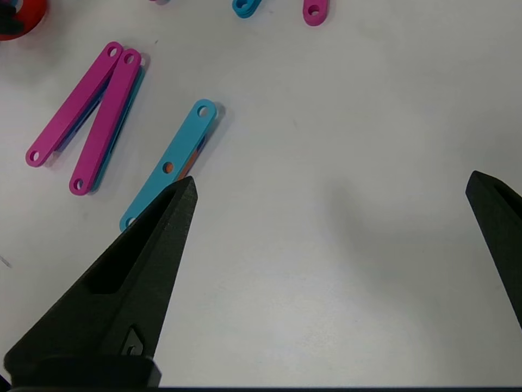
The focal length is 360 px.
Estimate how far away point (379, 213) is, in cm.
23.3
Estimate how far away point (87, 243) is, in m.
0.286
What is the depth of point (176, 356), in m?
0.249
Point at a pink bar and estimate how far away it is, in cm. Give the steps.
Location: (117, 94)
Endpoints: (77, 195), (134, 50)
Span in pixels = √((134 - 77)² + (195 - 50)²) = 156 px
Actual span ≈ 12.9 cm
Distance from the camera = focal length · actual span / span in pixels = 360 · 12.9 / 156 = 29.8 cm
